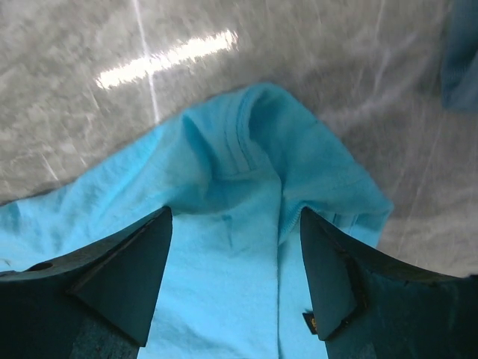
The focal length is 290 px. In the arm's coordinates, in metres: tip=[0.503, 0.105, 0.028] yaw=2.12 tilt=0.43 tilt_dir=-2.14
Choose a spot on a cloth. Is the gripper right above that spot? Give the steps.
Cloth: at (236, 164)
Going straight down, the gripper lands at: (235, 212)
Gap right in the image ~ 0.002 m
Gap up in the image ~ 0.028 m
Image right, in the arm's axes = (cos(yaw), sin(yaw)) = (cos(2.12), sin(2.12)) = (-0.522, 0.853)
Image up, in the arm's axes = (-sin(yaw), cos(yaw)) = (-0.853, -0.522)
Move = gap right * image right + gap up * image up = 0.002 * (-0.522, 0.853) + 0.028 * (-0.853, -0.522) = (-0.025, -0.013) m
Goal = tip + move = (0.503, 0.105) + (-0.025, -0.013) = (0.478, 0.092) m
Distance to move = sqrt((-0.025)**2 + (-0.013)**2) = 0.028 m
Lined up (within 0.02 m)? 0.028 >= 0.02, so no
